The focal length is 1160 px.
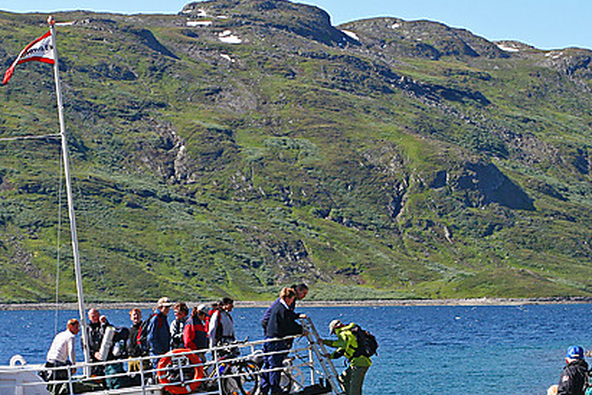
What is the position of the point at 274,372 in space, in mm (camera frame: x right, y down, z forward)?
(-440, 3573, 23605)

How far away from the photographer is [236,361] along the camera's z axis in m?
22.8

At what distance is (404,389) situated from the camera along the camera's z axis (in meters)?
58.1

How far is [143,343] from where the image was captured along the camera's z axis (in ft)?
78.9

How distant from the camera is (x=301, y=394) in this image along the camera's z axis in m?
22.9

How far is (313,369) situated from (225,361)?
192 centimetres

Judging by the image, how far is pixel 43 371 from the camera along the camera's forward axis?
78.2 ft

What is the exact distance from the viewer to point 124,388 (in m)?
23.7

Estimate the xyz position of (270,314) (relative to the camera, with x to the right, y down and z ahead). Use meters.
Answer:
(-0.52, 2.34, 23.08)

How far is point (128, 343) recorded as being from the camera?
2423 centimetres

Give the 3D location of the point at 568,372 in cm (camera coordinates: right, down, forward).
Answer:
(420, 270, 1801)

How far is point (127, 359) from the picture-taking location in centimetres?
2214

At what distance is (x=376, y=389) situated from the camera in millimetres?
57868
